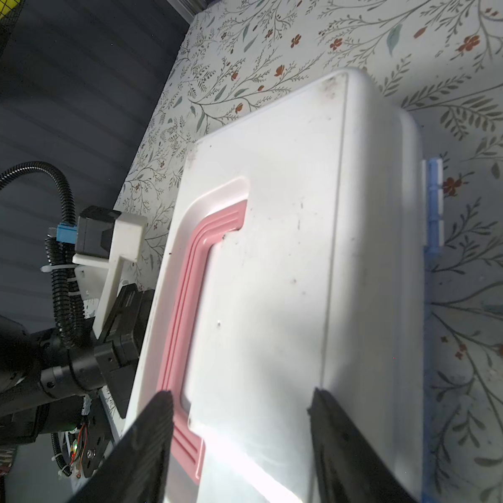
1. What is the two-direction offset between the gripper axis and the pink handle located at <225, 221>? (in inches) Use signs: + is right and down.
(-0.3, -1.0)
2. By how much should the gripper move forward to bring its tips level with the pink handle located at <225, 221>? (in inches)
3.6
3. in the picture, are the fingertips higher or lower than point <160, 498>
Higher
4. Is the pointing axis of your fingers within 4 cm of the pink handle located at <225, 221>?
Yes
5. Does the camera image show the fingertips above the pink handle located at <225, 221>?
No
